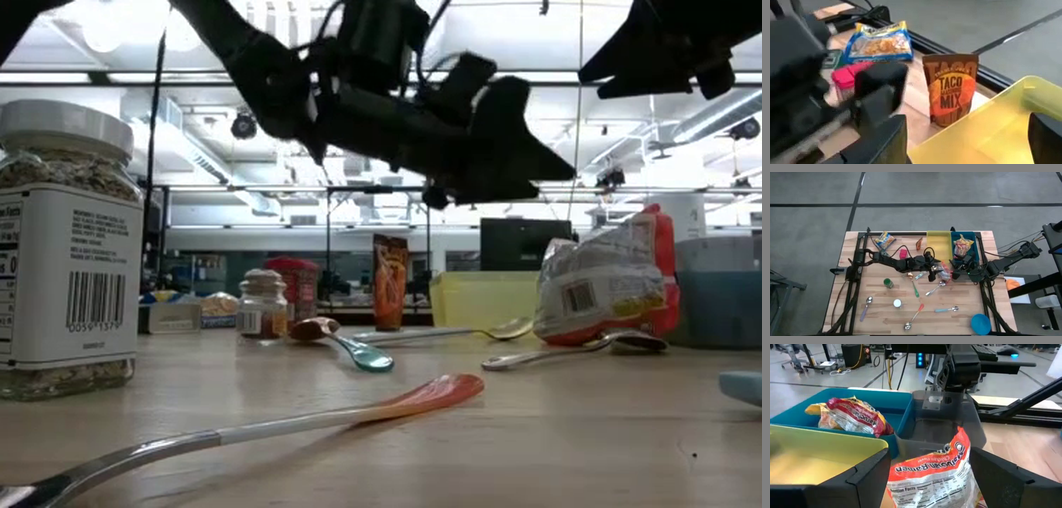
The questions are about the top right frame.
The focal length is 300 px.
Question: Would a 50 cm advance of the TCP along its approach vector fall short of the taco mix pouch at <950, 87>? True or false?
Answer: False.

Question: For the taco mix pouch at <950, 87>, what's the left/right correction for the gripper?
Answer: Left 0.6 cm.

